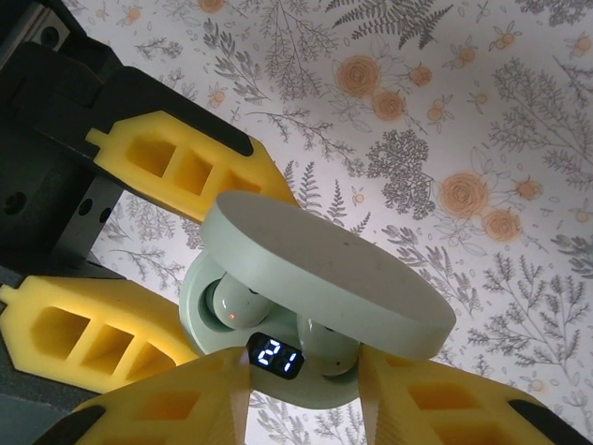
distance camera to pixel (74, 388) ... 8 centimeters.
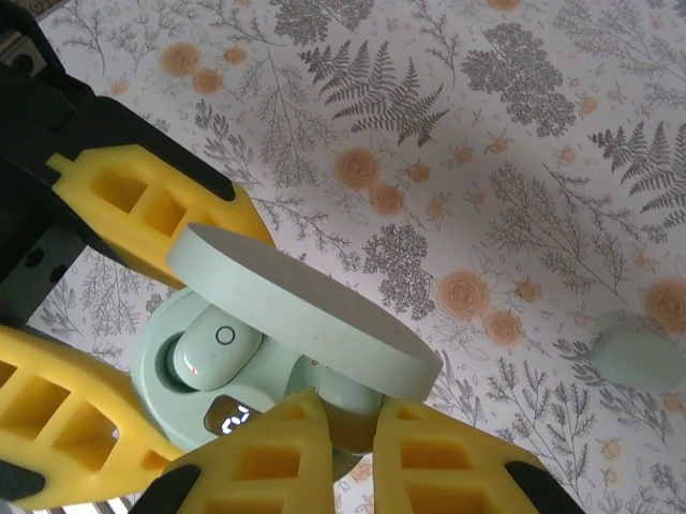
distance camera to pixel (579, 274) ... 35 centimeters.
